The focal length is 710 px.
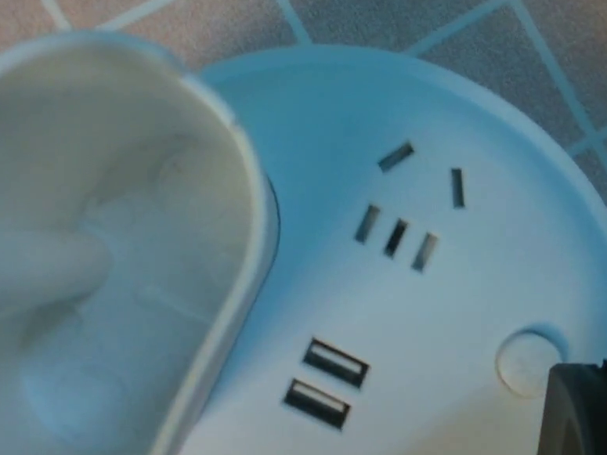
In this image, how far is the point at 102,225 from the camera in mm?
143

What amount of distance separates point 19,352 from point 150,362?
0.082 feet

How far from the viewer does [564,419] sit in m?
0.10

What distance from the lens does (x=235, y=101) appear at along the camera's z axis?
0.475ft

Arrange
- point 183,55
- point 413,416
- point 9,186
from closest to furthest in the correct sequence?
point 9,186
point 413,416
point 183,55

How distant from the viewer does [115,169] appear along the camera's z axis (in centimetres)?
14.2

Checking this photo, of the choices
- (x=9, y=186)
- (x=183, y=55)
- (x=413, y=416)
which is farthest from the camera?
(x=183, y=55)

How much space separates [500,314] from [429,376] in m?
0.02

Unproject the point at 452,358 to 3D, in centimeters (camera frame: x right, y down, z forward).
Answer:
(3.0, 2.6, 14.1)

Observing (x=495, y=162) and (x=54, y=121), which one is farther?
(x=495, y=162)

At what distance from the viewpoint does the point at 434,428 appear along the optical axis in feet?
0.46

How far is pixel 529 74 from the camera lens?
0.17 m

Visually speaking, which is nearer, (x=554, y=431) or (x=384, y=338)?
(x=554, y=431)

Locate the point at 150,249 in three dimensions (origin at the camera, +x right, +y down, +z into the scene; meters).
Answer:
(-0.031, 0.004, 0.144)

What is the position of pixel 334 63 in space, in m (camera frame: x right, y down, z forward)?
(0.006, -0.033, 0.144)

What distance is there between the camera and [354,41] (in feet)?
0.56

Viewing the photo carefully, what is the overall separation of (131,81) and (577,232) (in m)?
0.09

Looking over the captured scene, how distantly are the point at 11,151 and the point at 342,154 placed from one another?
0.209 ft

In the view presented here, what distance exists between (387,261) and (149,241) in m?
0.05

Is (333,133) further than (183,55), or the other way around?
(183,55)

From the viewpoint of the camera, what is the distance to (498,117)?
5.70 inches

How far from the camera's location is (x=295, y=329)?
14.1 cm
